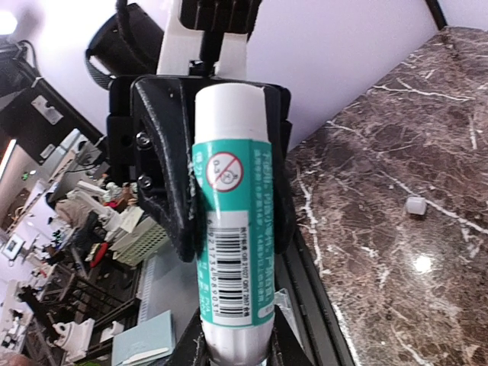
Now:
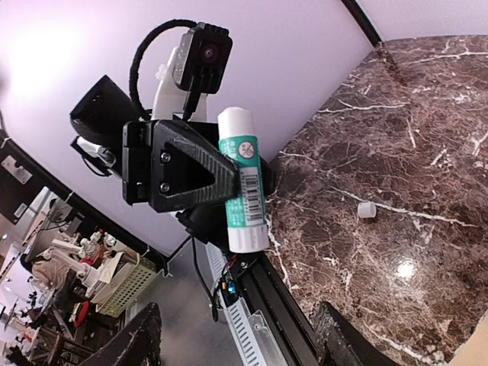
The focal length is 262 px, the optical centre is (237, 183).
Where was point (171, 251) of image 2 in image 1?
hidden
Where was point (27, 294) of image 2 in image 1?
[51, 232]
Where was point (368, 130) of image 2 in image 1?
[427, 117]
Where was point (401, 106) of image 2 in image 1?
[464, 100]
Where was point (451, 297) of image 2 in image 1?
[483, 322]
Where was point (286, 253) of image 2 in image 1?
[322, 233]
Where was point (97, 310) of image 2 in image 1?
[115, 258]
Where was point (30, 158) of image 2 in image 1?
[62, 98]
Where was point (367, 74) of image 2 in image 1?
[431, 57]
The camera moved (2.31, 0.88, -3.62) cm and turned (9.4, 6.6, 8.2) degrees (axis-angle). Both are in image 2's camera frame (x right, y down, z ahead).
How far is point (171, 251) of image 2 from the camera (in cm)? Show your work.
Same point in image 1: hidden, so can't triangulate
Depth by eye ~ 77.9 cm
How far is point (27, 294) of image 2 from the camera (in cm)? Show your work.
Same point in image 1: (51, 232)
Lens distortion: too large to triangulate
Depth by eye ~ 244.8 cm
